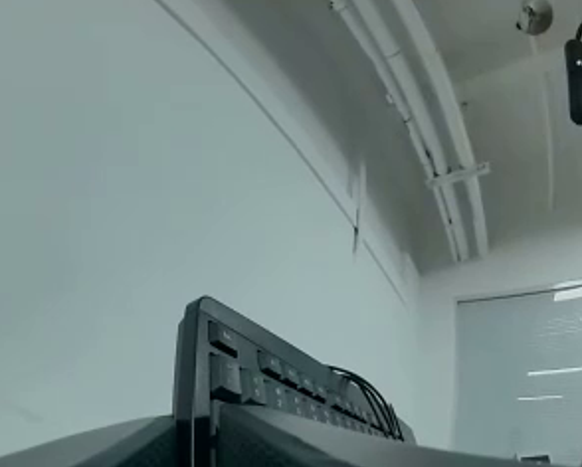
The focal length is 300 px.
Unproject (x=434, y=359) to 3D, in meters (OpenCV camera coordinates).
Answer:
(1.169, 0.949, 2.256)

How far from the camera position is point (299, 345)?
37.90 inches

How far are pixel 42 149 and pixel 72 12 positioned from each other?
0.423m

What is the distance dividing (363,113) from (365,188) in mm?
1008

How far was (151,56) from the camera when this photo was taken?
71.6 centimetres

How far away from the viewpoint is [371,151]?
7.808ft

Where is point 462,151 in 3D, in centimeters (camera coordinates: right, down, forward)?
(105.3, -49.9, 180.0)

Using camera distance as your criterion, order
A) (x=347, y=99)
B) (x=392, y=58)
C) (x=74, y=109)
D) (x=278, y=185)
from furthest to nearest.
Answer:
(x=347, y=99) > (x=392, y=58) > (x=278, y=185) > (x=74, y=109)

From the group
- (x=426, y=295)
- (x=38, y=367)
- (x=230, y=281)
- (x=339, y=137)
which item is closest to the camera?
(x=38, y=367)

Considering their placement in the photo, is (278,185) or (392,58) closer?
(278,185)

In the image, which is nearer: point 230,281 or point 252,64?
point 230,281

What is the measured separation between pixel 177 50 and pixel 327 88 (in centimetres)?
135.1

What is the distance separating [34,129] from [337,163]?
148.1 cm

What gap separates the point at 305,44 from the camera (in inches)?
75.08

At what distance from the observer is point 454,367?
214.6 cm

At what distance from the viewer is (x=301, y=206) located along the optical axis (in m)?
1.180

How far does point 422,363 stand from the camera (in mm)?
2279

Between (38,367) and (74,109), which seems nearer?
(38,367)

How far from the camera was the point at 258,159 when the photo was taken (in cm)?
100.8

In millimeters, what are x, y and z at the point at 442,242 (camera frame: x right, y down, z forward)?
(1462, 68, 2900)

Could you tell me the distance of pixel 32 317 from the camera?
0.349m

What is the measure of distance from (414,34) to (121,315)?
1.685 m

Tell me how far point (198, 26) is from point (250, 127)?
0.422 metres
